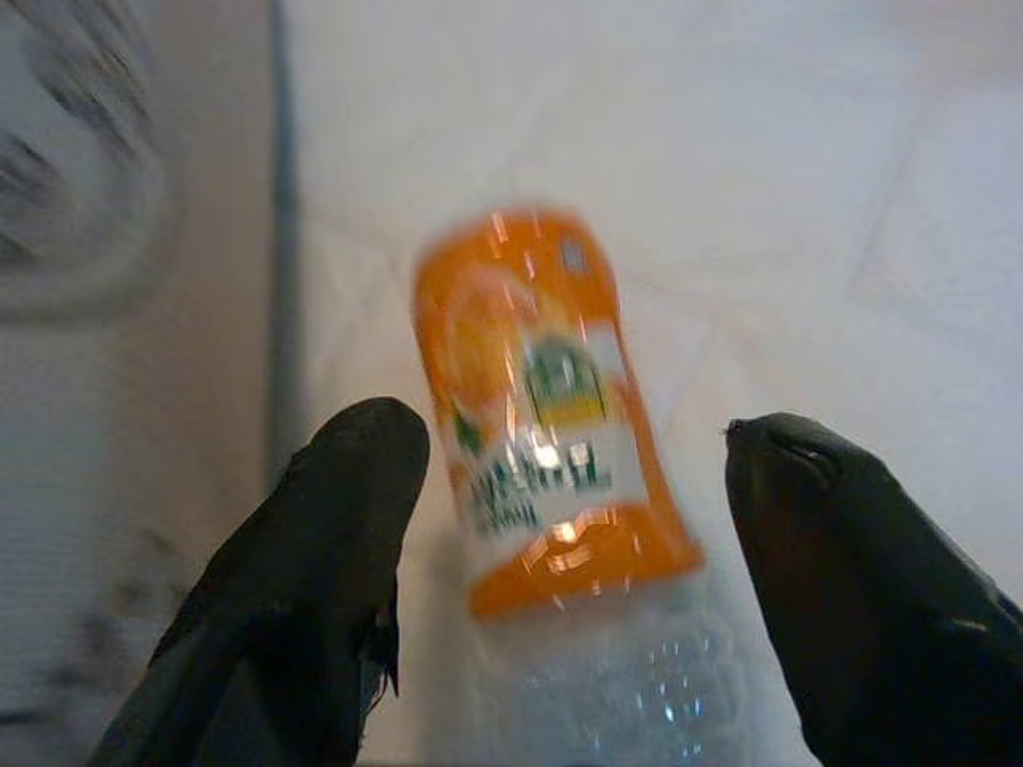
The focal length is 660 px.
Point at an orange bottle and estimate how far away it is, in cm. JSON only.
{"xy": [566, 507], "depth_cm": 14.0}
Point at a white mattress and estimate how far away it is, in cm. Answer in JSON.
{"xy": [784, 278], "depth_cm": 21.1}
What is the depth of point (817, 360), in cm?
19.8
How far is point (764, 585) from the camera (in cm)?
8.9
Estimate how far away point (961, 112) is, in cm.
22.2
